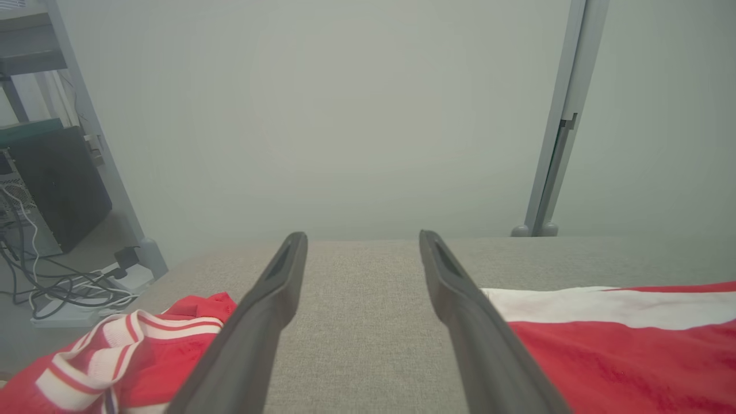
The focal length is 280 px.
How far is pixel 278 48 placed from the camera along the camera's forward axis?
531 mm

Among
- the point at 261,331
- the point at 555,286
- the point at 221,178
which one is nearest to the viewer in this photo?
the point at 261,331

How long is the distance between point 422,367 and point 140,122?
721mm

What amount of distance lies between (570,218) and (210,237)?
0.91 metres

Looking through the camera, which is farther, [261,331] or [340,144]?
[340,144]

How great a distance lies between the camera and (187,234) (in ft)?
2.34

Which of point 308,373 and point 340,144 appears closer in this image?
point 308,373

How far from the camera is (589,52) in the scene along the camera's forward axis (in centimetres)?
53.4

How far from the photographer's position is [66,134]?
4.082 ft

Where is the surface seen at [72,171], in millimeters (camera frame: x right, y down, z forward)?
(-1375, -228, 1250)

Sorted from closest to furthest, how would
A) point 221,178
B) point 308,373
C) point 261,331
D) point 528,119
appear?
point 261,331
point 308,373
point 528,119
point 221,178

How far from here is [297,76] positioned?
0.55m

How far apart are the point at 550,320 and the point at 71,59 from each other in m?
0.90

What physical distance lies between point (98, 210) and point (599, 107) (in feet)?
6.78

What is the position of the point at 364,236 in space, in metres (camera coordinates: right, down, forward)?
(-0.009, 0.039, 0.706)

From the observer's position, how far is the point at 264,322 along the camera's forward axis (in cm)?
6.9

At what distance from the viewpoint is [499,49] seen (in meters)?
0.53

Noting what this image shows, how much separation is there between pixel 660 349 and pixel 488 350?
0.26 m

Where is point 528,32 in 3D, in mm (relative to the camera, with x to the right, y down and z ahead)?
(303, -355, 517)

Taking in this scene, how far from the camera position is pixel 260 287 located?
3.07 inches

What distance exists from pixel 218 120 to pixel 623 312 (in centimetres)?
70.7

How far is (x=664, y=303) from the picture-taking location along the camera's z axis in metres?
0.24

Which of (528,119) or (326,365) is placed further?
(528,119)
